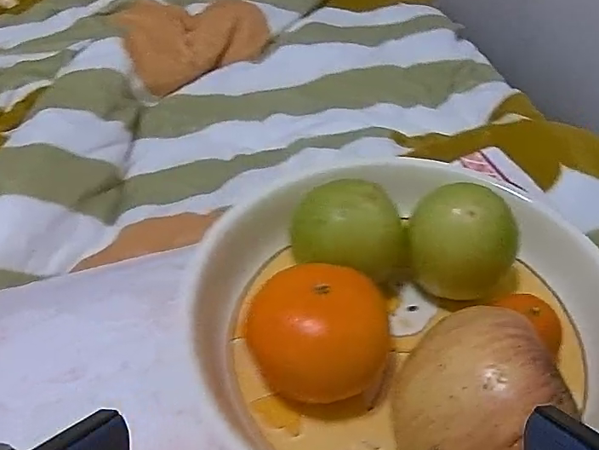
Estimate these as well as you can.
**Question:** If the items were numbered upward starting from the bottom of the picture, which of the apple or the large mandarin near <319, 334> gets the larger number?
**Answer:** the large mandarin

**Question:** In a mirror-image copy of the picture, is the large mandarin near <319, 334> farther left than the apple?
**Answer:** no

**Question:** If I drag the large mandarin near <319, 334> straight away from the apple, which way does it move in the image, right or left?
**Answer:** left

